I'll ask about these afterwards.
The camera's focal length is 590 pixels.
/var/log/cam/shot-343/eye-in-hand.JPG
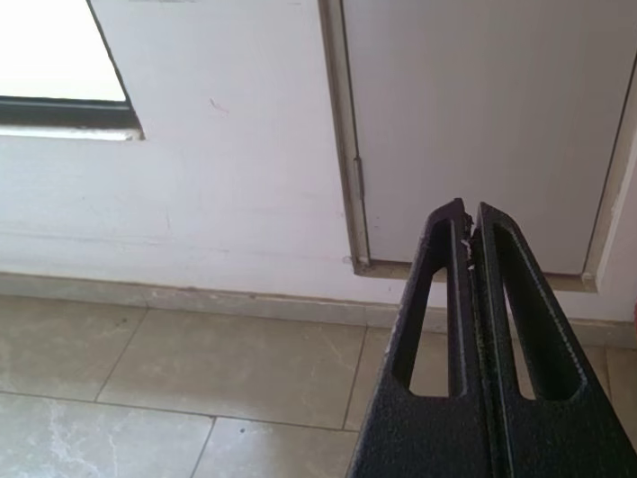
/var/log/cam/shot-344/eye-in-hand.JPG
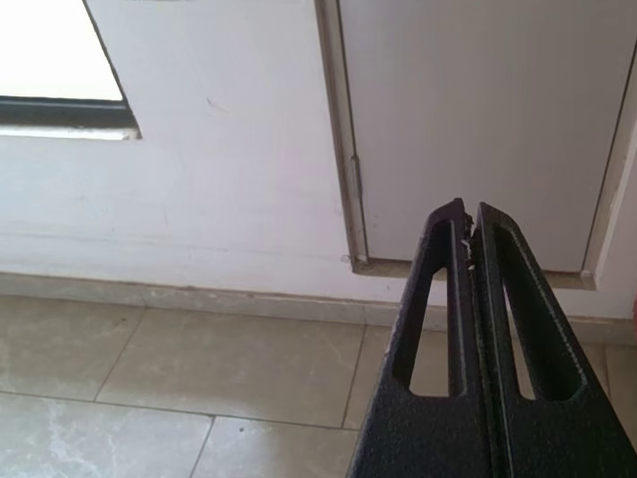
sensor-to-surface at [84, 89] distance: 1318 millimetres.
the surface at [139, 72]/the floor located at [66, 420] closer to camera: The surface at [139, 72].
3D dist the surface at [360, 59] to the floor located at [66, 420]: 1066 millimetres.
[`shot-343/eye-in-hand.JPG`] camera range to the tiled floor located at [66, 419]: 1457 millimetres.
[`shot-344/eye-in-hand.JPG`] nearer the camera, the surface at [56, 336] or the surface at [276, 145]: The surface at [276, 145].
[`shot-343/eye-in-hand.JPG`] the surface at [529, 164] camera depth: 1114 millimetres.
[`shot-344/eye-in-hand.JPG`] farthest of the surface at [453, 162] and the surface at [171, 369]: The surface at [171, 369].
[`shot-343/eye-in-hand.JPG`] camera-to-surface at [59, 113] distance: 1347 millimetres.
